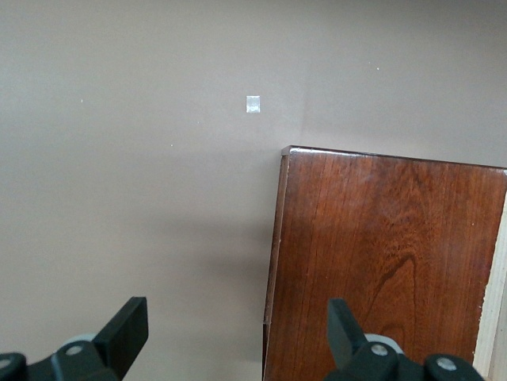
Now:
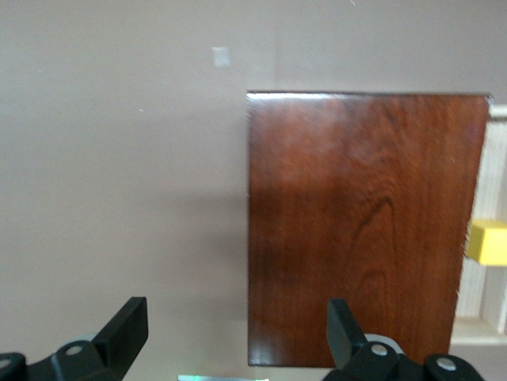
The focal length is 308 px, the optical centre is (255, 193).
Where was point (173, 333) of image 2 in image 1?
[174, 369]
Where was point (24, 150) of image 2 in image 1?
[53, 172]
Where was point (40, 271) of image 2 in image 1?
[48, 293]
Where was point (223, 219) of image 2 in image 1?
[239, 256]
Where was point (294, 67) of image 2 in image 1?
[320, 120]
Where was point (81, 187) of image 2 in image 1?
[102, 212]
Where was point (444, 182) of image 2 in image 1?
[464, 244]
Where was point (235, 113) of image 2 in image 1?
[261, 157]
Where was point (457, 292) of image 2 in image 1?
[473, 352]
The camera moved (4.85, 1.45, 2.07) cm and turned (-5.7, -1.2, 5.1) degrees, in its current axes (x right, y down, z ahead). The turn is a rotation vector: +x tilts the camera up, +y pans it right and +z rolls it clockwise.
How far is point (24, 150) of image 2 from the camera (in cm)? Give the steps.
Same point in image 1: (53, 172)
Lens distortion: small
Corrected for the turn = (53, 172) rotated by (5.7, 1.2, -5.1) degrees = (58, 159)
Disparity in x = 58 - 24 = 34 px
Pixels from centre = 58 - 255 = -197 px
Depth = (focal length × move right - pixels from centre × move ahead) / disparity = (308 × 4.85 - (-197) × 2.07) / 34 = (1493.8 - (-407.79)) / 34 = 1901.59 / 34 = 55.9 cm
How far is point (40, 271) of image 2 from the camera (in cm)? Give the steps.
Same point in image 1: (48, 293)
Lens distortion: small
Corrected for the turn = (48, 293) rotated by (5.7, 1.2, -5.1) degrees = (71, 276)
Disparity in x = 71 - 40 = 31 px
Pixels from centre = 71 - 255 = -184 px
Depth = (focal length × move right - pixels from centre × move ahead) / disparity = (308 × 4.85 - (-184) × 2.07) / 31 = (1493.8 - (-380.88)) / 31 = 1874.68 / 31 = 60.5 cm
